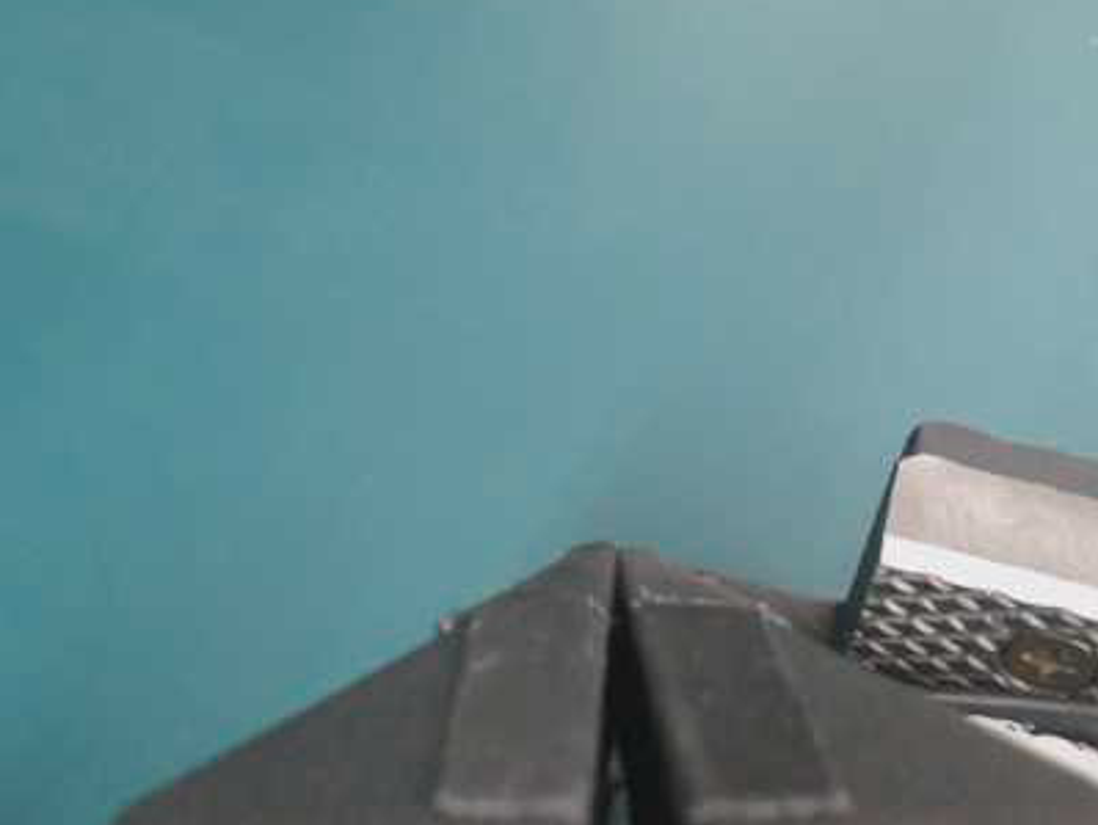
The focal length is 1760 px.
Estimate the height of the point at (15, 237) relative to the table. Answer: 0.000 m
